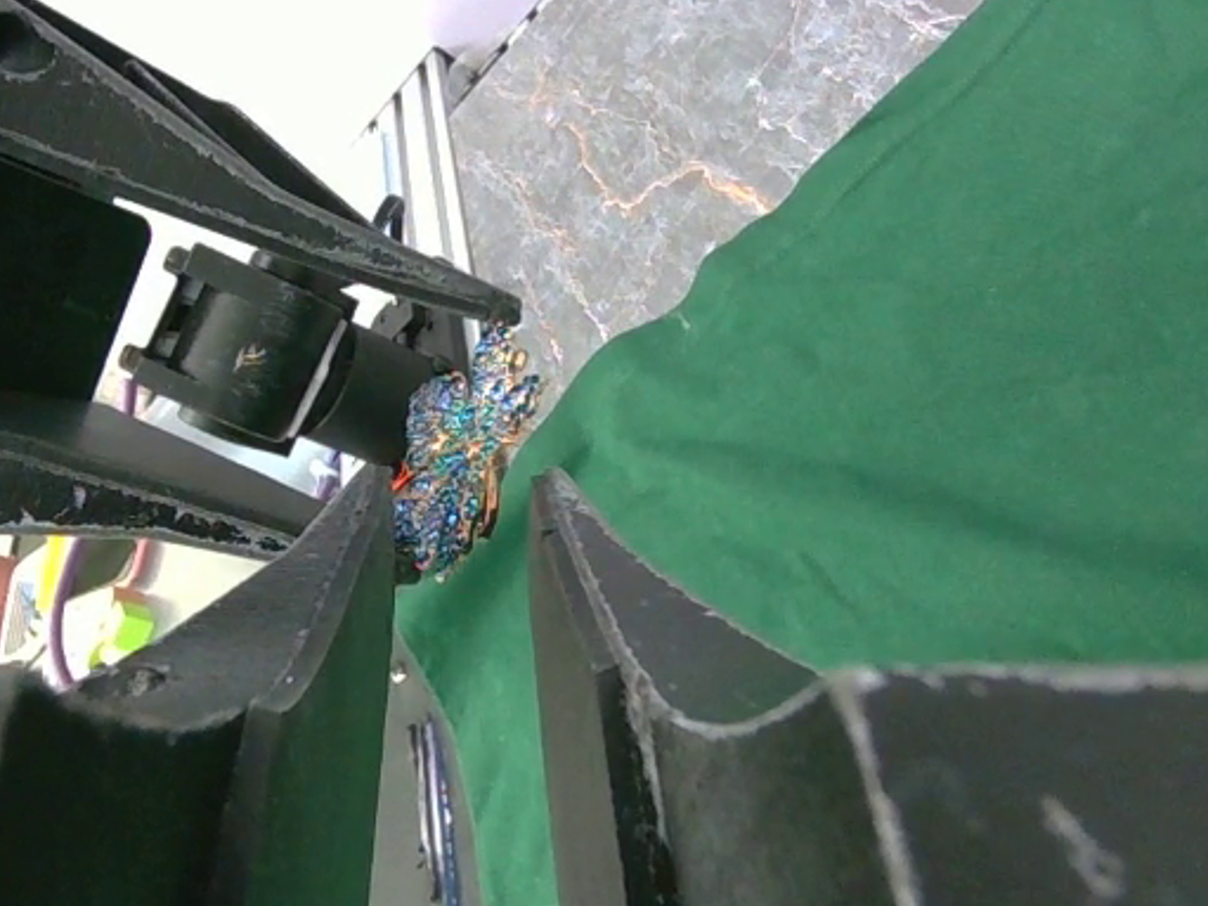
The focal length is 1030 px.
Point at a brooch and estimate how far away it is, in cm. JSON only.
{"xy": [471, 412], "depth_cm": 15.6}
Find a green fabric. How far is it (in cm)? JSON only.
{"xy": [1041, 412], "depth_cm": 27.9}
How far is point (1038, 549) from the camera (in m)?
0.27
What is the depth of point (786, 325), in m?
0.36
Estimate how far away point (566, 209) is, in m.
0.51
